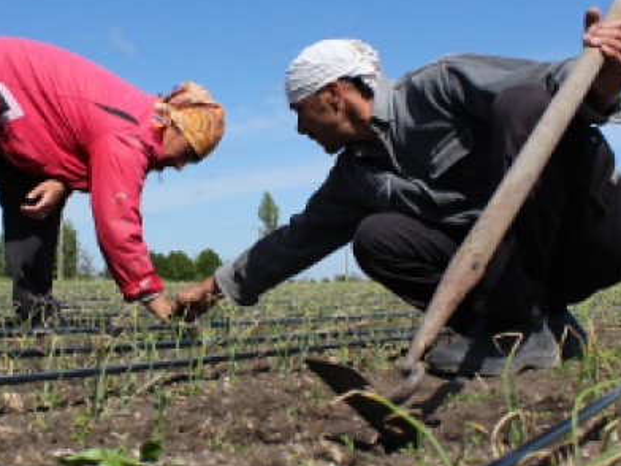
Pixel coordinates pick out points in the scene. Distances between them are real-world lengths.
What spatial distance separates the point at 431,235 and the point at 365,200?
1.02 feet

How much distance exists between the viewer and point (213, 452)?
1650 millimetres

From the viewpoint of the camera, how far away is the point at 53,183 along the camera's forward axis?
3377 mm

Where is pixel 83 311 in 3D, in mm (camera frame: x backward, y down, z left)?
(-5042, 460, 1328)

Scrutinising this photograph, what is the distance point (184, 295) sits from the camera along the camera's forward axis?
329 centimetres

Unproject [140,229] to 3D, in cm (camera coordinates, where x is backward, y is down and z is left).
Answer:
(-320, -1, 63)

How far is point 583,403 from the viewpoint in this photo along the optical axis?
7.00ft

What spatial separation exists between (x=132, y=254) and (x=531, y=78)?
5.05 feet

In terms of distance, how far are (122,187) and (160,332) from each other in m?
0.60

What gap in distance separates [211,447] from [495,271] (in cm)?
115

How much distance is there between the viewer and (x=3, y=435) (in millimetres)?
1747

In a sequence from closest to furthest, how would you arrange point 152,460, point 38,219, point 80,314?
point 152,460 → point 38,219 → point 80,314

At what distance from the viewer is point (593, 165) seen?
2.58 meters

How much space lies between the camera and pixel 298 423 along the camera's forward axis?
1915mm

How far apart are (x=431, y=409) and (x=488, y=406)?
13 cm

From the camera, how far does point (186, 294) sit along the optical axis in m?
3.31

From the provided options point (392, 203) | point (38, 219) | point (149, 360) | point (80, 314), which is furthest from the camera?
point (80, 314)

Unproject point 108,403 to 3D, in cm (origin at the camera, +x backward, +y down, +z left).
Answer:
(-208, 41, 48)

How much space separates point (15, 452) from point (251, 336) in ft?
5.59

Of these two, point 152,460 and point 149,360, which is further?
point 149,360

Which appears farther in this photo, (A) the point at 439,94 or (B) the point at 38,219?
(B) the point at 38,219

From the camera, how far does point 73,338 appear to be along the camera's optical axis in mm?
3391

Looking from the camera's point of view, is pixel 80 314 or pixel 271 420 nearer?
pixel 271 420
